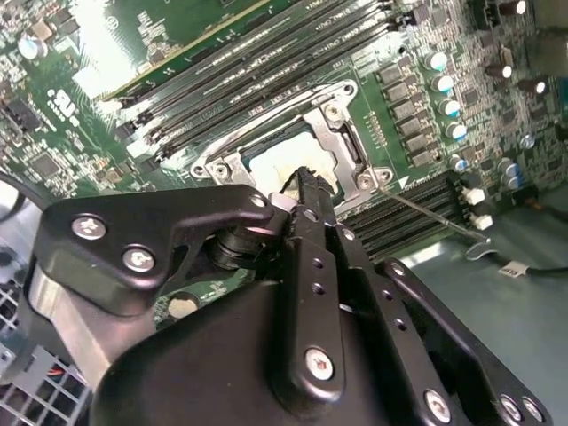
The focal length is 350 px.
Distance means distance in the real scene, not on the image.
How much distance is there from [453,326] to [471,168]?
13.9 cm

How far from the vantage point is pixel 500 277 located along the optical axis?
0.196 m

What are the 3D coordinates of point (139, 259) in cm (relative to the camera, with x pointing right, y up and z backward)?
(-2.8, -0.9, -6.9)

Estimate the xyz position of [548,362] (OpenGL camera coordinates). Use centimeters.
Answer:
(11.6, -6.6, -15.1)

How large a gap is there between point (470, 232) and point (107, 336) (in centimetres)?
22.1

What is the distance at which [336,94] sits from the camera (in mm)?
184

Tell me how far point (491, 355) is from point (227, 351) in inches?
2.89

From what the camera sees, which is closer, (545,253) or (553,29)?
(553,29)

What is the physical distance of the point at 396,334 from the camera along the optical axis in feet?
0.259

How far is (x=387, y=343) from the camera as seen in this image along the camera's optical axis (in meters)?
0.076

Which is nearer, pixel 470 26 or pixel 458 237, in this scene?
pixel 470 26

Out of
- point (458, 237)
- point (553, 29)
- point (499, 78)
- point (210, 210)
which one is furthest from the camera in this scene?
point (458, 237)

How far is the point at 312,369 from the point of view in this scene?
0.060m

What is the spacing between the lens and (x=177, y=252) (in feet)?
0.308

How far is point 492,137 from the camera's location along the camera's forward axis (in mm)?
201

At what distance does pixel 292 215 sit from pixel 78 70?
0.139 m

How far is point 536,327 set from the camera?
0.541ft

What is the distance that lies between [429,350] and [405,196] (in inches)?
5.04

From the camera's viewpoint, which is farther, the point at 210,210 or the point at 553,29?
the point at 553,29

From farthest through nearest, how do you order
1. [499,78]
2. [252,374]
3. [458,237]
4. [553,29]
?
[458,237] > [499,78] > [553,29] > [252,374]

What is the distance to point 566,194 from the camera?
0.693 feet

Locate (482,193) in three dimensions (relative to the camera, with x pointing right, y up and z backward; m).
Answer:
(0.113, 0.010, -0.198)

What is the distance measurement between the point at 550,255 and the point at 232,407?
202mm
